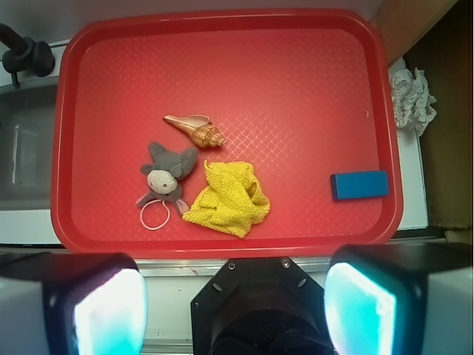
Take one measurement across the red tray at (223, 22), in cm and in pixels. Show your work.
Actual size ≈ 39.9 cm
Edges: (54, 136), (395, 131)
Apparent size = sqrt((395 - 54)^2 + (136 - 131)^2) = 341 px
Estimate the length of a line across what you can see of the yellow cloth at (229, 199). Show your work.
Actual size ≈ 8.0 cm
Edges: (220, 231), (241, 161)
Apparent size = sqrt((241 - 220)^2 + (231 - 161)^2) = 73 px
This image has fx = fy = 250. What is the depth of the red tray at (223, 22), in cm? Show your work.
Depth = focal length * actual size / apparent size = 250 * 39.9 / 341 = 29.3 cm
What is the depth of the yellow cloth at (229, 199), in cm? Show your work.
Depth = focal length * actual size / apparent size = 250 * 8.0 / 73 = 27.4 cm
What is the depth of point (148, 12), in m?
0.288
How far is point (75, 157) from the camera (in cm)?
29.2
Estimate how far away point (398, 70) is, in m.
0.292
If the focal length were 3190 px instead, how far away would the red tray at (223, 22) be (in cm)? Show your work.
Depth = focal length * actual size / apparent size = 3190 * 39.9 / 341 = 373.3 cm
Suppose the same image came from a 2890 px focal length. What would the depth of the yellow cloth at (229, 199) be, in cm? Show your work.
Depth = focal length * actual size / apparent size = 2890 * 8.0 / 73 = 316.7 cm
